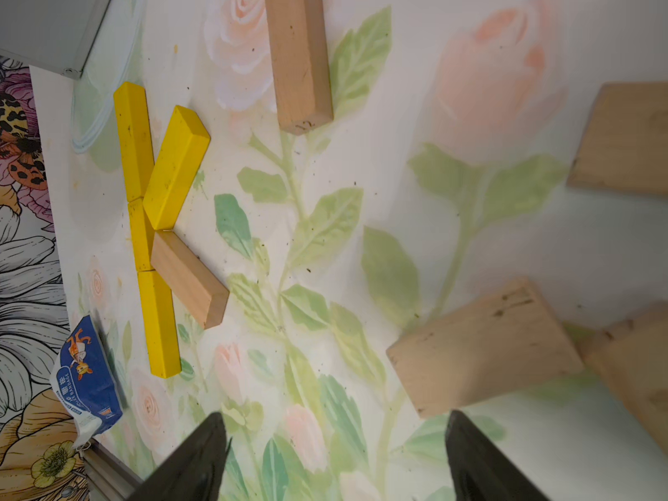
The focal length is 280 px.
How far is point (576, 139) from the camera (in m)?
0.093
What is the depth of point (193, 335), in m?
0.245
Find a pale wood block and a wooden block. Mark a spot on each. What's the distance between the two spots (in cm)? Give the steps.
Pale wood block: at (190, 279), depth: about 21.2 cm
Wooden block: at (496, 347), depth: about 10.1 cm
Gap in the image plane: about 16.8 cm
Depth gap = 21.2 - 10.1 = 11.1 cm
Straight-line distance = sqrt(gap in the image plane^2 + depth gap^2) = sqrt(16.8^2 + 11.1^2) = 20.1 cm
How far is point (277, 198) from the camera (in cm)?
17.3
